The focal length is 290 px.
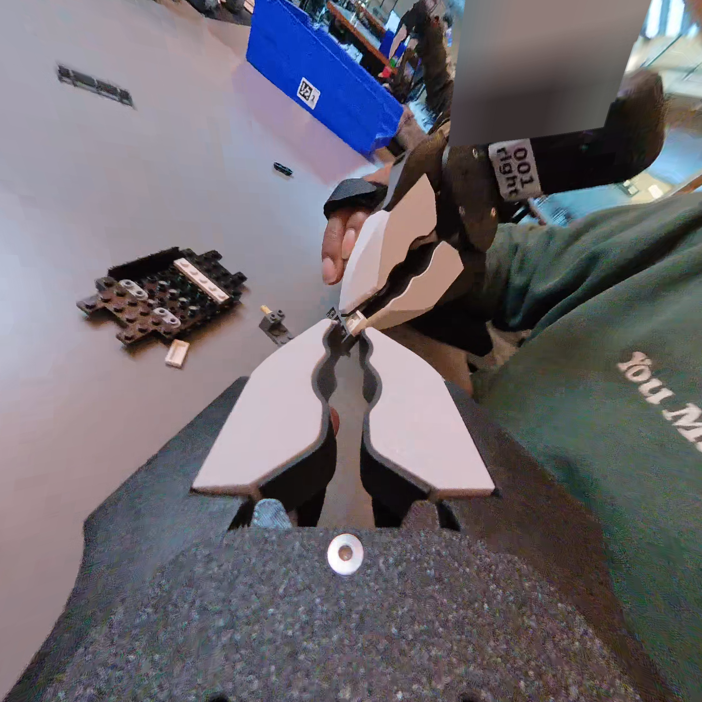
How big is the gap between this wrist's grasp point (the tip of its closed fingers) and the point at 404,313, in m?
0.04

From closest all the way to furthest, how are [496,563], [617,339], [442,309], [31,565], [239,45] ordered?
[496,563]
[31,565]
[617,339]
[442,309]
[239,45]

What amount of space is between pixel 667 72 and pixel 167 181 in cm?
703.9

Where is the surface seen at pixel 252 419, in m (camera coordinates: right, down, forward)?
(-0.026, 0.018, 0.079)

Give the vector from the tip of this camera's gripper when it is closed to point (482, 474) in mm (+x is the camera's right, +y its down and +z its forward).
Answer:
(31, 37, -77)

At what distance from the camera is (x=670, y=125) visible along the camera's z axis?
4.40m

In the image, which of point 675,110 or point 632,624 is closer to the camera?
point 632,624

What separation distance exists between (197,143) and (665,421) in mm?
443

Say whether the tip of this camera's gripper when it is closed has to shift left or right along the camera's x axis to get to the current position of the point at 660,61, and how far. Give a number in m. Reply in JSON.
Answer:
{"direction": "right", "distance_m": 4.320}

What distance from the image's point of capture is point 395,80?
0.78 m

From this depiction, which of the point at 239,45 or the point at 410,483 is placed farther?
the point at 239,45

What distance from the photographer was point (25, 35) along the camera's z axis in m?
0.24

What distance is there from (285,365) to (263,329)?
12.4cm

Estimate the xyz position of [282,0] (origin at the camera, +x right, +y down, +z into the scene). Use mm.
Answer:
(-129, -654, 550)

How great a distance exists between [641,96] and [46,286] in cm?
29.3

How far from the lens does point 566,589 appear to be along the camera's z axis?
49mm

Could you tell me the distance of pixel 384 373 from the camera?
9.6 cm

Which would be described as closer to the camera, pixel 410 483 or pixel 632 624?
pixel 410 483

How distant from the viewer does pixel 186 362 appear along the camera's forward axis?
171 millimetres

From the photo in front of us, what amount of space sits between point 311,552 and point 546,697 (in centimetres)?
3.4

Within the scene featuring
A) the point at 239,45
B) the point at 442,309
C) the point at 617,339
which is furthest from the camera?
the point at 239,45

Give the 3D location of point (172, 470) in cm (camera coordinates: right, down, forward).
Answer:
(-3.9, 2.7, 6.5)

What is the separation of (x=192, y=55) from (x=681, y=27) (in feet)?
21.65

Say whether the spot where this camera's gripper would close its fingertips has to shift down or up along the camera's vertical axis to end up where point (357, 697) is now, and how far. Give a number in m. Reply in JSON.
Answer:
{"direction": "down", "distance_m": 0.052}

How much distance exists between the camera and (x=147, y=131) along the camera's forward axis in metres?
0.26

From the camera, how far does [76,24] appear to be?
28.9 cm

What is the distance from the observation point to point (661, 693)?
0.129ft
